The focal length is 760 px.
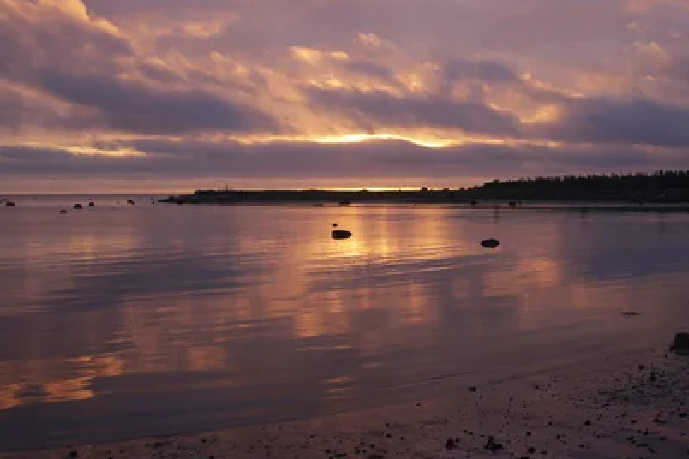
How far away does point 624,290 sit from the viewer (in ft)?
79.7

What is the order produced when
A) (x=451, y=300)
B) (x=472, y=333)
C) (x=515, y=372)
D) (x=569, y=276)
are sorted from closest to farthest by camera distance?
(x=515, y=372)
(x=472, y=333)
(x=451, y=300)
(x=569, y=276)

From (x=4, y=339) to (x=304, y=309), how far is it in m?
7.65

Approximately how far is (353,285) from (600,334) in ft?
37.3

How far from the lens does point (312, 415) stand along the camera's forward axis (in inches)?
450

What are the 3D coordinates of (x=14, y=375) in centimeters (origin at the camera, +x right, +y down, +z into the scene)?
(-607, 271, 1435)

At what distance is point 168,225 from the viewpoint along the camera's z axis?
2920 inches

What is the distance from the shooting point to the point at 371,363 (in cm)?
1471

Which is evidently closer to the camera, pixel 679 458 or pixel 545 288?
pixel 679 458

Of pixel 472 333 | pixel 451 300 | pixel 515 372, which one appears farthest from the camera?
pixel 451 300

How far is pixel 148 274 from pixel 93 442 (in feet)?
69.1

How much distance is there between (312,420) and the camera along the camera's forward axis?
36.6 ft

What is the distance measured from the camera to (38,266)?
34602 millimetres

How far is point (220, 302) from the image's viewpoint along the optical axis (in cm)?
2320

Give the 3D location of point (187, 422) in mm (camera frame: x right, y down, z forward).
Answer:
(-2275, 2811, 11189)

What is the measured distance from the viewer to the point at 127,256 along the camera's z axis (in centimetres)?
3988

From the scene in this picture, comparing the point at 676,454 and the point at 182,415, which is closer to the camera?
the point at 676,454

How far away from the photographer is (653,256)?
36.3 metres

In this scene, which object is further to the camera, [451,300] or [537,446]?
[451,300]

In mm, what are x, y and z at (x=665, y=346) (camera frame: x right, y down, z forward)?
(6567, 2403, 15174)

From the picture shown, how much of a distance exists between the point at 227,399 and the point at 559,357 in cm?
659

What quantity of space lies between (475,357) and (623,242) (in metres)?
33.9

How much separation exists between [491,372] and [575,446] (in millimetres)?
4309
